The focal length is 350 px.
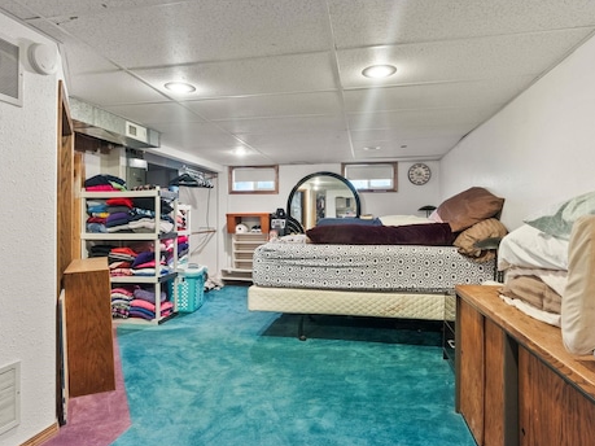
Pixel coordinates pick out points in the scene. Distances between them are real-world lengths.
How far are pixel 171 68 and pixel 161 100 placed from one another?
26.0 inches

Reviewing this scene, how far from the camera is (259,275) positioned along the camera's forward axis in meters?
3.14

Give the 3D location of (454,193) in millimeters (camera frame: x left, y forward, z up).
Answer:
(-1888, 4297, 354)

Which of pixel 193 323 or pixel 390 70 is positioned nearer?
pixel 390 70

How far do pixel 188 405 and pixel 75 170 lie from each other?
8.44 ft

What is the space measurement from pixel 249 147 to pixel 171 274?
5.98 feet

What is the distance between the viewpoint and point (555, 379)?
42.1 inches

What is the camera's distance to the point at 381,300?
2.93 m

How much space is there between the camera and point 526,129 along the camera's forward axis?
2.34 metres

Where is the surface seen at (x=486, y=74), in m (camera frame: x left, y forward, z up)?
(-1.12, 2.12, 0.89)

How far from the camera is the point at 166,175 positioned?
5031mm

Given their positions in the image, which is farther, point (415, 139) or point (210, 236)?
point (210, 236)

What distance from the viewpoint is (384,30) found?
1.60 metres

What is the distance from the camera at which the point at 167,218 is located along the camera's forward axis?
3.78m

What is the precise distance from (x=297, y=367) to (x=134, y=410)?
1097 mm

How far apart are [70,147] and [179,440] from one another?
6.65ft

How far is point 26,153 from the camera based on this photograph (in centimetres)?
157

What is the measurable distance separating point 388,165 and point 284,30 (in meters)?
4.23

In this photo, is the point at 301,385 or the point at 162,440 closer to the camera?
the point at 162,440

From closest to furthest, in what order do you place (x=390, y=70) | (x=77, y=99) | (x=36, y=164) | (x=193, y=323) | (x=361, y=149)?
1. (x=36, y=164)
2. (x=390, y=70)
3. (x=77, y=99)
4. (x=193, y=323)
5. (x=361, y=149)

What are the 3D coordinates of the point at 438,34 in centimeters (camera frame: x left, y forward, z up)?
(-66, 165, 88)

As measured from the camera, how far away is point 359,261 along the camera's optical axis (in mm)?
2974

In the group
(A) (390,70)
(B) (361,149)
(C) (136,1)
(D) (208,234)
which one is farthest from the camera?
(D) (208,234)
